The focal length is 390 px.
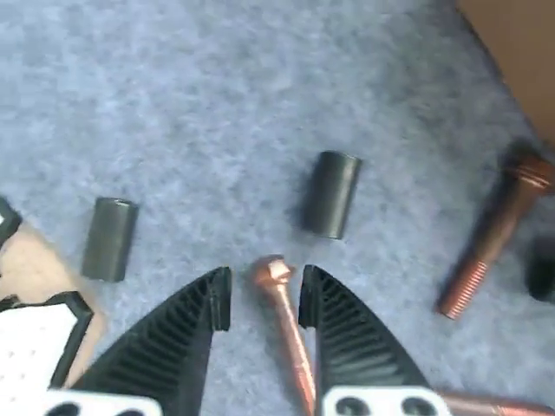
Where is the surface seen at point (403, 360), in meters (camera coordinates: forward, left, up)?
(0.087, -0.029, -0.035)

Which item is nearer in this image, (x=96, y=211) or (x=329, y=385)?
(x=329, y=385)

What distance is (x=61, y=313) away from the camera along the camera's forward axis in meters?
0.172

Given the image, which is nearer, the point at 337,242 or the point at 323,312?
the point at 323,312

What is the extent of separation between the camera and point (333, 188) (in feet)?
0.544

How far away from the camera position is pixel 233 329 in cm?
17.9

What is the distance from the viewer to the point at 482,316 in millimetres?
171

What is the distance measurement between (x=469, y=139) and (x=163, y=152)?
13.8 centimetres

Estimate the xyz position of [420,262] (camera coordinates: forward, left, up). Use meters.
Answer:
(0.175, -0.066, -0.026)

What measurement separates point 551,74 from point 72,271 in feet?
0.697

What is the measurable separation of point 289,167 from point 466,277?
0.090 metres

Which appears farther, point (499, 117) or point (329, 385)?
point (499, 117)

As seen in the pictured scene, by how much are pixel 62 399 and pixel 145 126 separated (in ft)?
0.438

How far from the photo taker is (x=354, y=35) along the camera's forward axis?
18.0cm

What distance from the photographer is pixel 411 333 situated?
17.4cm

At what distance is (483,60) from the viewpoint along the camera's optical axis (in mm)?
174

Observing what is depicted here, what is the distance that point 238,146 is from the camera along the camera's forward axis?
0.181 metres

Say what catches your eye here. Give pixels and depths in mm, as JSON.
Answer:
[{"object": "copper bolt", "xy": [282, 303], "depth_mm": 172}, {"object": "black sleeve", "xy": [329, 205], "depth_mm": 166}]
